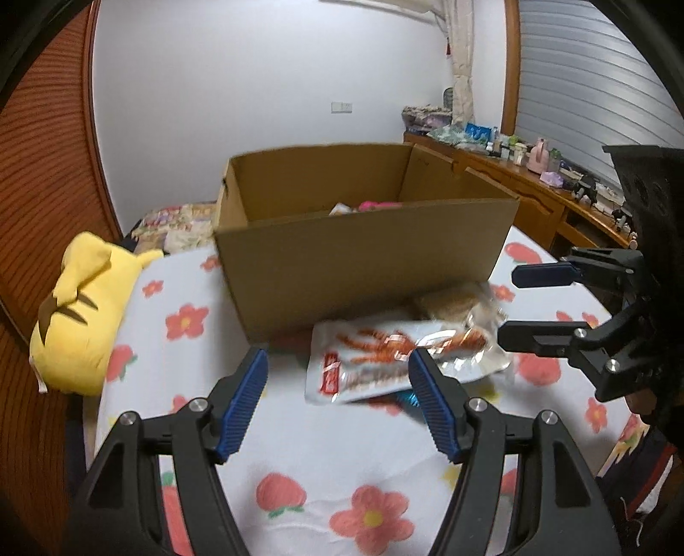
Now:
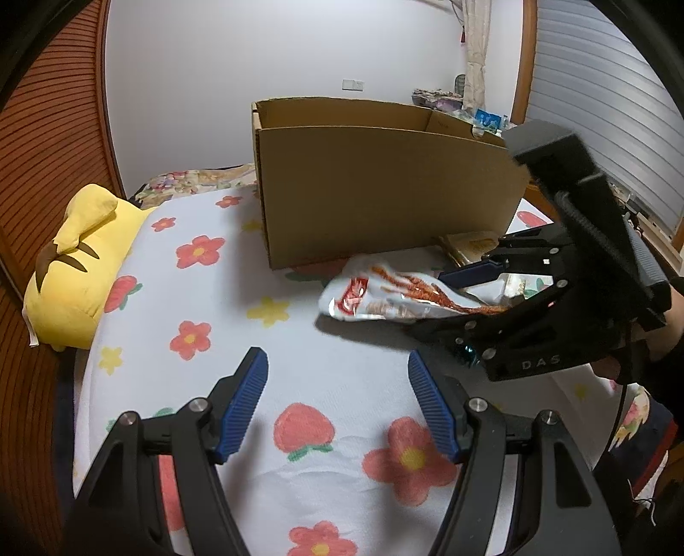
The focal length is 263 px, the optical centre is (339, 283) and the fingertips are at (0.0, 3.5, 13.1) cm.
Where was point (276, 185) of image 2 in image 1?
[240, 279]
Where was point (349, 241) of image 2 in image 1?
[319, 313]
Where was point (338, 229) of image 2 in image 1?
[306, 306]
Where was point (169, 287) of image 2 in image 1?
[161, 360]
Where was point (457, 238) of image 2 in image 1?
[431, 299]
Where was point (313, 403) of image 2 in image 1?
[288, 472]
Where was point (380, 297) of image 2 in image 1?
[354, 370]
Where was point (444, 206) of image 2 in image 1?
[415, 270]
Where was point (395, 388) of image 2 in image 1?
[360, 459]
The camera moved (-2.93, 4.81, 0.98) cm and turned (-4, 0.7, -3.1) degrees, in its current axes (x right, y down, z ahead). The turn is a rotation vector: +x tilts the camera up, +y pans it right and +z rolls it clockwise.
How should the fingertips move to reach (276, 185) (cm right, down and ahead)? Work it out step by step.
Match in image 1: (240, 279)
Lens distortion: too large to triangulate
Depth by eye ≈ 17.0 cm
Right of the camera ≈ -4.4 cm
Down from the camera ≈ -6.8 cm
From the fingertips = (right, down, depth) - fingertips = (-4.4, -6.8, 17.0) - (0.0, 3.5, 13.1) = (-4.4, -10.3, 3.9) cm
Between the fingers? no
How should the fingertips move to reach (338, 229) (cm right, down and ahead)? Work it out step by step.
Match in image 1: (306, 306)
Lens distortion: small
Without the rotation = (306, 306) rotated by (4, -0.7, 3.1) degrees = (302, 286)
Parallax in y = 286 - 229 = 57 px
Pixels from centre = 286 - 283 = 3 px
Depth = (focal length × move down - pixels from centre × move ahead) / parallax = (263 × 4.81 - 3 × 0.98) / 57 = (1265.03 - 2.94) / 57 = 1262.09 / 57 = 22.1 cm
Right of the camera = (x - centre x) × depth / focal length = (338 - 339) × 22.1 / 263 = -0.1 cm
Down from the camera = (y - centre y) × depth / focal length = (229 - 283) × 22.1 / 263 = -4.5 cm
From the fingertips = (right, down, depth) - fingertips = (-0.1, -4.5, 22.1) - (0.0, 3.5, 13.1) = (-0.1, -8.0, 9.0) cm
Between the fingers? no
